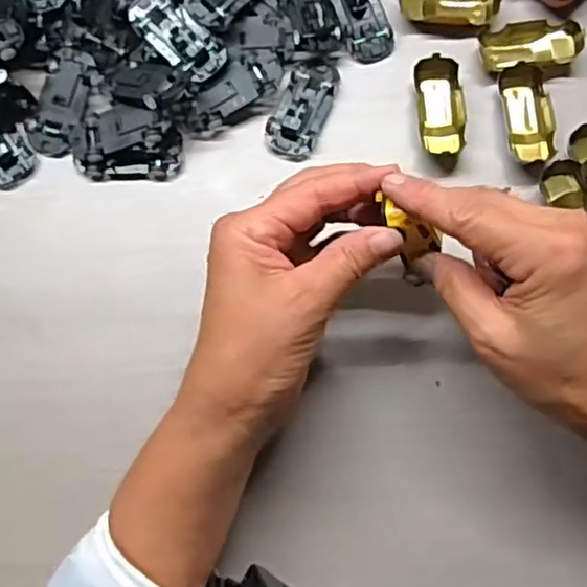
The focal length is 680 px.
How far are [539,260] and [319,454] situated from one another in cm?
16.6

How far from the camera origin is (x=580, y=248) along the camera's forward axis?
0.853 feet

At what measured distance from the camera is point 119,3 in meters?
0.407

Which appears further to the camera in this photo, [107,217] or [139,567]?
[107,217]

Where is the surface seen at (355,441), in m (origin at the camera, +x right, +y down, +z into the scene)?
(0.034, 0.077, 0.371)

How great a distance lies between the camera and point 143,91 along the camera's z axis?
1.265 feet

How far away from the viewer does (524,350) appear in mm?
275

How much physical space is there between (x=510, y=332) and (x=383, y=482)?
127 mm

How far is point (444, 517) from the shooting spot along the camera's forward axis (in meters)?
0.361

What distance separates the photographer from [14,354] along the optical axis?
399 millimetres

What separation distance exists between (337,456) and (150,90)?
8.96 inches

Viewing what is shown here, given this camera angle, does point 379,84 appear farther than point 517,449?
Yes

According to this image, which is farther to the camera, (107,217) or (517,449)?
(107,217)

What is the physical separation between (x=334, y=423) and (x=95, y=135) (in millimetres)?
218

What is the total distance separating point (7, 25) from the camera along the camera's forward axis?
403 millimetres

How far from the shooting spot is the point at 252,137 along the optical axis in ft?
1.353

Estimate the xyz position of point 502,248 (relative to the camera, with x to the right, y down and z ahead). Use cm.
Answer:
(8.7, -1.9, 27.2)

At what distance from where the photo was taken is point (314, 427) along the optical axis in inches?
14.59

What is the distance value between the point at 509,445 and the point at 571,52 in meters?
0.242

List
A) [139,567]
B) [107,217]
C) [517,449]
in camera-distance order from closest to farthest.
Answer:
1. [139,567]
2. [517,449]
3. [107,217]

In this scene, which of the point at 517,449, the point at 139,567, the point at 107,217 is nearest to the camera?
the point at 139,567

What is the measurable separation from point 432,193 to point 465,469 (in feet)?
0.512

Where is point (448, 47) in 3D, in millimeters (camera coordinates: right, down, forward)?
(98, -155, 404)
